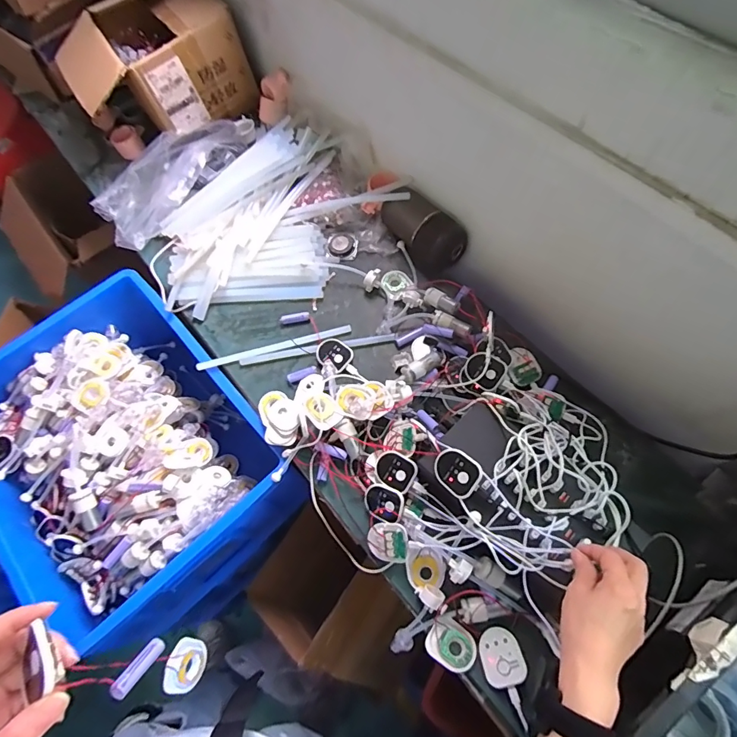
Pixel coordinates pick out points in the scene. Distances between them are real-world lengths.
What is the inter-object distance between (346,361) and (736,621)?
0.535 m

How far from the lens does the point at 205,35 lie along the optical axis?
0.835 metres

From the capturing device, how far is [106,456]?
27.57 inches

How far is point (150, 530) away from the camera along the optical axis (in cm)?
62.8

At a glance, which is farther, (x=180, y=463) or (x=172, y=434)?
(x=172, y=434)

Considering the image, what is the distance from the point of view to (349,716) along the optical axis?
106.6 centimetres

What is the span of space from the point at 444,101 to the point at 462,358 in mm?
373

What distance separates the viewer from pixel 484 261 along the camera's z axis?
760mm

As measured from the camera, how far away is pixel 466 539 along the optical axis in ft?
1.750

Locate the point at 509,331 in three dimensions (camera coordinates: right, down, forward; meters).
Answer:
(0.221, -0.058, 0.688)

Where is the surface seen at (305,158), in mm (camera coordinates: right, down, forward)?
(-119, -394, 826)

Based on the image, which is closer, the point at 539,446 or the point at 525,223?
the point at 539,446

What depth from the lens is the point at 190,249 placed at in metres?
0.792

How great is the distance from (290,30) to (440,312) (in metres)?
0.608

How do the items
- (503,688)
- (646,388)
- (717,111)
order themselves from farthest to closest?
(646,388) > (503,688) > (717,111)

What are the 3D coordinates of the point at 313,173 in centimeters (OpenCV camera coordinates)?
(-10.4, -36.8, 83.1)

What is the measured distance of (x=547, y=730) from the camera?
1.181 ft

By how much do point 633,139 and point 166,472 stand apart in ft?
2.443

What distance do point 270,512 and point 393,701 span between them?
2.124 feet

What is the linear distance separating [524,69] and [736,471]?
0.583 metres

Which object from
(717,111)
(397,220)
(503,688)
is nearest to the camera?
(717,111)

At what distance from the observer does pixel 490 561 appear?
53.3 cm

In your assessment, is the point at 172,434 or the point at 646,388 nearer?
the point at 646,388
